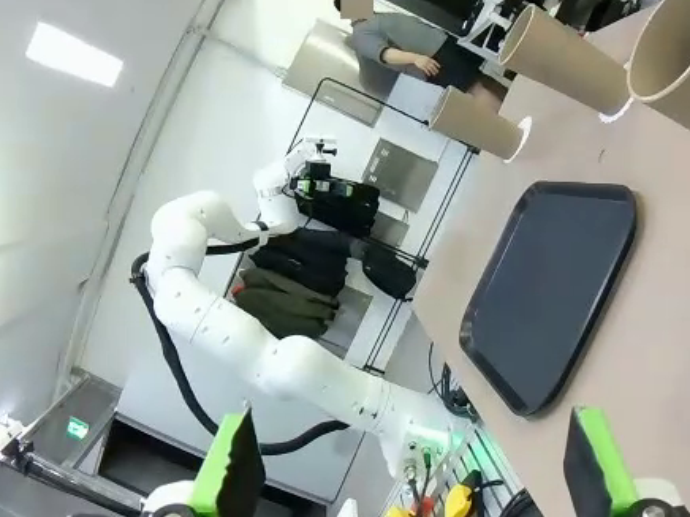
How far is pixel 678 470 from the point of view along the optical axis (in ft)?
1.063

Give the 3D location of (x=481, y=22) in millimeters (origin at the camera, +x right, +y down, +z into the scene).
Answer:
(799, -1421, 3183)

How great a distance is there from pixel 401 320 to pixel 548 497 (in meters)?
4.182

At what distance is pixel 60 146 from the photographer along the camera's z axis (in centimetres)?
291.8

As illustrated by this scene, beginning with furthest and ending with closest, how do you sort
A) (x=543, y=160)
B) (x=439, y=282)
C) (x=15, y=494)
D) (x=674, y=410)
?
(x=15, y=494)
(x=439, y=282)
(x=543, y=160)
(x=674, y=410)

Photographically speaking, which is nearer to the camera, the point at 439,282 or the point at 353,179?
the point at 439,282

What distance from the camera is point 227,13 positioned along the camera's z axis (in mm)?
4201

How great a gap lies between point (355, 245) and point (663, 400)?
3984 millimetres

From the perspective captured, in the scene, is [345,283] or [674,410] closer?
[674,410]

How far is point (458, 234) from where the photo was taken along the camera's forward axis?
1.134 m

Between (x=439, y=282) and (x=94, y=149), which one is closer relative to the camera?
(x=439, y=282)

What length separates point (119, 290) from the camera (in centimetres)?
443.0

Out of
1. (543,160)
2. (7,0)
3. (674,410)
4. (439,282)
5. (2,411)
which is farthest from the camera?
(2,411)

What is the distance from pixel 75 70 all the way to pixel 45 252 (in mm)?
1138

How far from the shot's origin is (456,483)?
0.967 m

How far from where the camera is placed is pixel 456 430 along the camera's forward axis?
1.042 metres

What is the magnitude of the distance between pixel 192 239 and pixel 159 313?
160mm

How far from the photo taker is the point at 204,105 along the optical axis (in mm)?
4281

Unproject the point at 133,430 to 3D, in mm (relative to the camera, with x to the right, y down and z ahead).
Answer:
(-1951, 1556, 4862)

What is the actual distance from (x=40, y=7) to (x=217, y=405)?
322.3cm

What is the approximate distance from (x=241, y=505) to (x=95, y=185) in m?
3.887

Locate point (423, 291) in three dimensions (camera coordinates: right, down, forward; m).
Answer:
(0.164, 0.070, 1.200)

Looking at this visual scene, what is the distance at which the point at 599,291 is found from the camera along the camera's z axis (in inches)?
20.86
